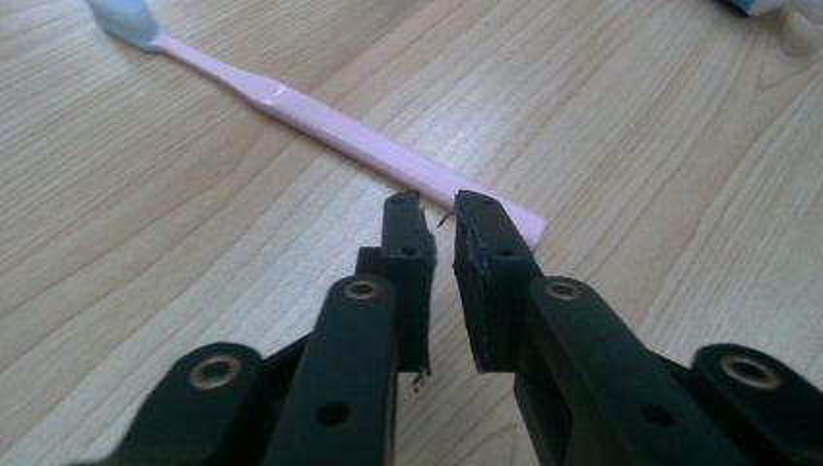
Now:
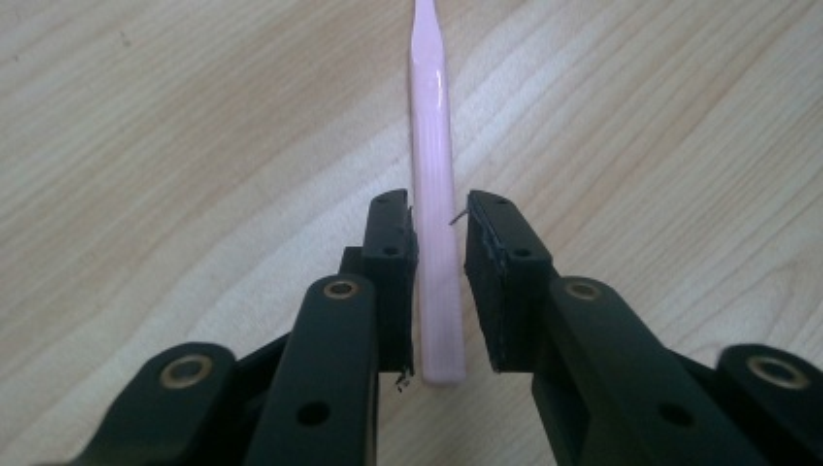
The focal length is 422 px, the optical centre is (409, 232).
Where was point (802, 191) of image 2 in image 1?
[593, 252]
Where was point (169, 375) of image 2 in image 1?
on the gripper
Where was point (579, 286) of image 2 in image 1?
on the gripper
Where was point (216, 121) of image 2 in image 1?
out of view
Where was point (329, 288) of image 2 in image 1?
on the gripper
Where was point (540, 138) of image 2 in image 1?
[324, 219]
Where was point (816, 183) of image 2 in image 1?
[605, 243]
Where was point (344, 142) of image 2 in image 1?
[110, 238]
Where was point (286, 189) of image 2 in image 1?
[34, 293]
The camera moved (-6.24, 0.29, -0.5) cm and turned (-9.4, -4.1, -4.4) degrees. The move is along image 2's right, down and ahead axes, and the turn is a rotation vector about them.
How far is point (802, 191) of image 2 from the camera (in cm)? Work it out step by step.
In image 1: (593, 252)
Lens distortion: small
With the camera's turn undone = (593, 252) rotated by (9.4, 4.1, 4.4) degrees = (631, 198)
Shift in x = 631 - 802 = -171 px
Pixels from centre = 631 - 409 = 222 px
Depth = (focal length * move right - pixels from centre * move ahead) / shift = (422 * (-6.24) - 222 * (-0.5)) / (-171) = (-2633.28 - (-111)) / (-171) = -2522.28 / (-171) = 14.8 cm
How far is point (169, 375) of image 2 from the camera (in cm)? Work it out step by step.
In image 1: it moves with the camera, so can't triangulate
Depth by eye ~ 6.0 cm
